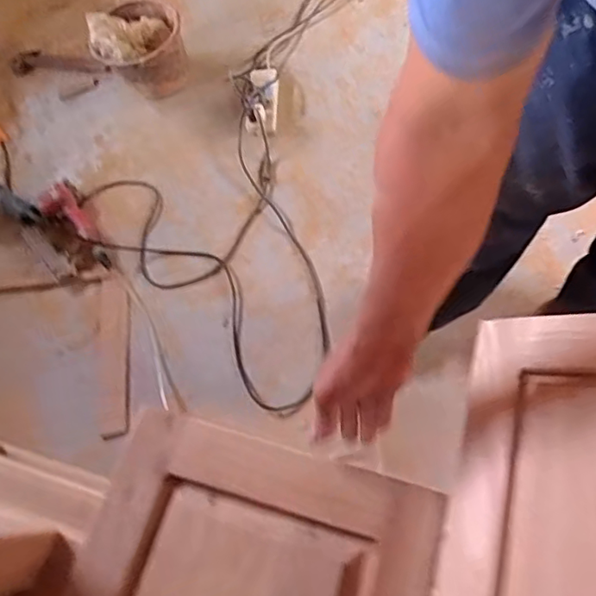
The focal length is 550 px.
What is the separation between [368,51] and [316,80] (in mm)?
199

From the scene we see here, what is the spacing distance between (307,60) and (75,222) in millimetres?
737

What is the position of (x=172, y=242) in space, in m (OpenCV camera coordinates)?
(-0.301, -0.141, 1.388)

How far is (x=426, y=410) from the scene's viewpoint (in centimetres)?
111.9

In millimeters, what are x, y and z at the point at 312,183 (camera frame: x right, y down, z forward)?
(39, -294, 1380)

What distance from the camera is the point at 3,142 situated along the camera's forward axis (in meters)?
1.530

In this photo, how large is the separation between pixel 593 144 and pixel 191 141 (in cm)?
108.8

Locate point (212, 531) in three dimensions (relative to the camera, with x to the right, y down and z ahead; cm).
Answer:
(-7.9, 22.1, 58.4)

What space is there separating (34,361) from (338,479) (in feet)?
3.183

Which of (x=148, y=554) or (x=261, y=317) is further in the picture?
(x=261, y=317)

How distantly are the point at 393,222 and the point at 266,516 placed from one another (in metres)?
0.335

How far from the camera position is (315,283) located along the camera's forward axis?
1.291 metres

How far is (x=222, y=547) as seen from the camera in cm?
57.9

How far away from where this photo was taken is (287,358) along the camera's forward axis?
1239 mm

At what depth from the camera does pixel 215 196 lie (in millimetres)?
1397

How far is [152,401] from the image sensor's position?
1268mm

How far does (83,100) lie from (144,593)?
4.540 feet

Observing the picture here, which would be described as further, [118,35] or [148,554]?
[118,35]

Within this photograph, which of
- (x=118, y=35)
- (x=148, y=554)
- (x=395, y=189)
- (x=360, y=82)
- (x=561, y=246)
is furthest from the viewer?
(x=360, y=82)

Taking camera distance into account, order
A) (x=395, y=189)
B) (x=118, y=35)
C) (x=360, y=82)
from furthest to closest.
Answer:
(x=360, y=82), (x=118, y=35), (x=395, y=189)

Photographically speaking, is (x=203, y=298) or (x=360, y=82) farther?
(x=360, y=82)

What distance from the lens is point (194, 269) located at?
4.446 ft

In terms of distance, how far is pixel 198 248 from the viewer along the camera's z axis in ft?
4.514
